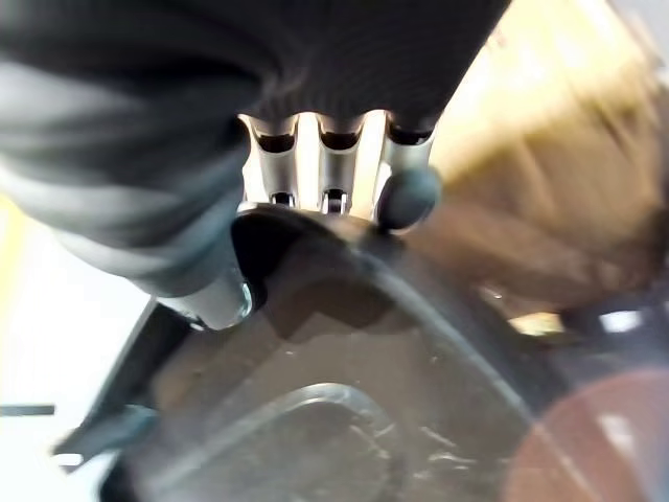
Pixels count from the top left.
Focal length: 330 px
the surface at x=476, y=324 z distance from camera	0.123 m
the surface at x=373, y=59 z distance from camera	0.066 m
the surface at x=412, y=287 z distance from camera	0.111 m
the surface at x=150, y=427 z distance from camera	0.182 m
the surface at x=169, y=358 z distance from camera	0.177 m
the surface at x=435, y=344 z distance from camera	0.135 m
